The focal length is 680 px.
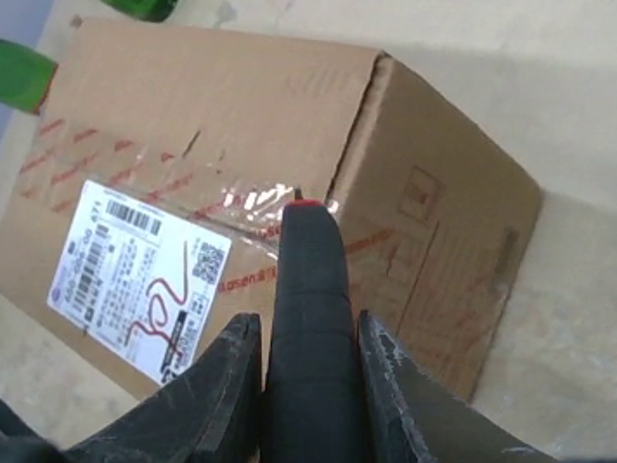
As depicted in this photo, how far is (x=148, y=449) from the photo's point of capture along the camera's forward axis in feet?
0.250

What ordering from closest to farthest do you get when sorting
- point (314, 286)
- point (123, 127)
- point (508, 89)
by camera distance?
1. point (314, 286)
2. point (123, 127)
3. point (508, 89)

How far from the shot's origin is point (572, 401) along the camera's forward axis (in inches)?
14.88

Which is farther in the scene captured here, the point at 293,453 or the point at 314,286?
the point at 314,286

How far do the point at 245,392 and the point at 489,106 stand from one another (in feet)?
1.289

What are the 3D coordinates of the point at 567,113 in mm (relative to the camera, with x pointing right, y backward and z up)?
(161, -422, 73)

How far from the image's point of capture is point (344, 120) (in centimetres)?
27.9

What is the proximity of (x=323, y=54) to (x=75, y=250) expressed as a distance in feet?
0.588

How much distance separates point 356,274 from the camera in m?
0.289

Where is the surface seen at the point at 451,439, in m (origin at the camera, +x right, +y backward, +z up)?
(0.017, -0.081, -0.025)

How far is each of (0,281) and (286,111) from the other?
23.6 cm

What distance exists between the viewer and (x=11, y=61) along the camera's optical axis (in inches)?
28.79

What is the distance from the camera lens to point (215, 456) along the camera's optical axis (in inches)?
2.93

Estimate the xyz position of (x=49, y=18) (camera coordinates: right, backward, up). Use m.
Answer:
(-0.336, -0.890, 0.277)

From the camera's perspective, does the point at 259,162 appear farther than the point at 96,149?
No

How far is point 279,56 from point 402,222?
0.095m

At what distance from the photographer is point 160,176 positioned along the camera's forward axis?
0.345 m

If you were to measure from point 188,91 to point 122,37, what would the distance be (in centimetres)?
8.5

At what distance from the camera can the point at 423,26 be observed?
20.04 inches

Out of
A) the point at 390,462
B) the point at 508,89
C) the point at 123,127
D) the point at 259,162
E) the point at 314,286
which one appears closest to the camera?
the point at 390,462

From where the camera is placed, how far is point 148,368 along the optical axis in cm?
31.7

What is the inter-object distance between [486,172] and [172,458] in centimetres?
30.2

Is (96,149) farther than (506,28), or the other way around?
(506,28)
